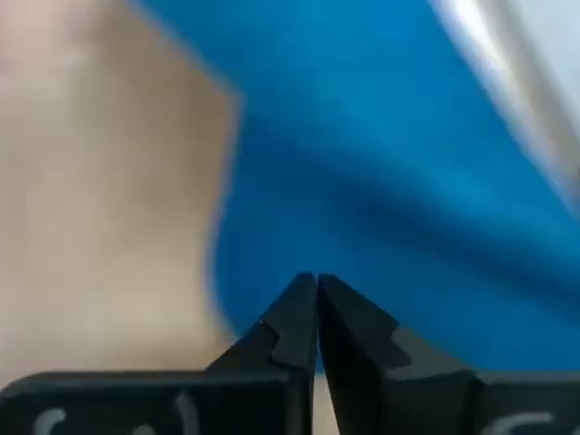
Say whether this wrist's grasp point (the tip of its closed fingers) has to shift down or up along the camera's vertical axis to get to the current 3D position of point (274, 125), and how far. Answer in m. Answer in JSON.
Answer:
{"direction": "up", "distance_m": 0.053}

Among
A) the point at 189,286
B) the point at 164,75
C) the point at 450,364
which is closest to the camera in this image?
the point at 450,364

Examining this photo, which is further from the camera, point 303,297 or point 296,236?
point 296,236

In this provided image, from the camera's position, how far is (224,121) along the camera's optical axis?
0.14m

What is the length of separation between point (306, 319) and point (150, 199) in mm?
66

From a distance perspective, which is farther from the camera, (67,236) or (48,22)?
(48,22)

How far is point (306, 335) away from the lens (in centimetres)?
7.0

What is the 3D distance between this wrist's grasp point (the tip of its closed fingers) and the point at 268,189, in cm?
4.0

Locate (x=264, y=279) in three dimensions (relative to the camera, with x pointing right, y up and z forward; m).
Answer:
(-0.008, -0.019, 0.120)

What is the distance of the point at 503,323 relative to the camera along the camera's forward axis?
14.5 cm

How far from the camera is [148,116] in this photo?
0.13 meters

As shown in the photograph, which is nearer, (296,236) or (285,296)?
(285,296)

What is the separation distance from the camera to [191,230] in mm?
118

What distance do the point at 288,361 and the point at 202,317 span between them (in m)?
0.06

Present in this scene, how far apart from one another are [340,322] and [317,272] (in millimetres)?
48

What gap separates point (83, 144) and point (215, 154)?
40 millimetres

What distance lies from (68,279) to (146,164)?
41mm

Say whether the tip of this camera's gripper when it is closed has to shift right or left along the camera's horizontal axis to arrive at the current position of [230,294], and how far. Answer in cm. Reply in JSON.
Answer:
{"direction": "left", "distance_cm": 2.5}

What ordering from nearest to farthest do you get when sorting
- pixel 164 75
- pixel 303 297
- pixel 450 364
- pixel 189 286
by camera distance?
pixel 450 364
pixel 303 297
pixel 189 286
pixel 164 75

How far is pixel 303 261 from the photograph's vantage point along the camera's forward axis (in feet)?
0.41

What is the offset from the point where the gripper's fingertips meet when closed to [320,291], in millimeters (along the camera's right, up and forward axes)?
(0, 3, -17)

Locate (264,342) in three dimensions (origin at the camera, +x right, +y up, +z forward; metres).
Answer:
(-0.004, -0.021, 0.066)

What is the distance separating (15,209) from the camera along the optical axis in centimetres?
10.2

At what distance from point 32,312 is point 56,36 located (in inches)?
3.49

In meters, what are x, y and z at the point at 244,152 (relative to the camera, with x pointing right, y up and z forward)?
(-0.016, 0.022, 0.134)

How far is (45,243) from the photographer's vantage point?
3.99 inches

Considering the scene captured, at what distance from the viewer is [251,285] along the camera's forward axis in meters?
0.12
